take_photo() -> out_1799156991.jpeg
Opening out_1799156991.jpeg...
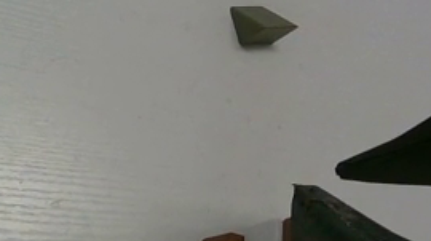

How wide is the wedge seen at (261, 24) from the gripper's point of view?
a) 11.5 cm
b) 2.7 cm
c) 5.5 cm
b) 2.7 cm
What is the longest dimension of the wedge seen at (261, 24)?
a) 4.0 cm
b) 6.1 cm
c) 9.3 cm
a) 4.0 cm
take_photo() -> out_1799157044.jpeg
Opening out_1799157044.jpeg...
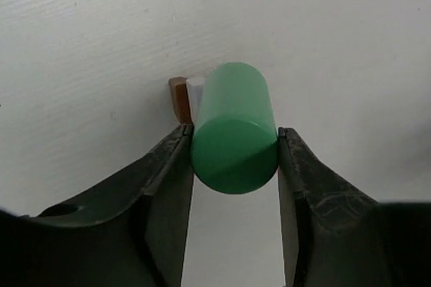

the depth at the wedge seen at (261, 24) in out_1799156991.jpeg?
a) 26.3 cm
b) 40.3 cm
b) 40.3 cm
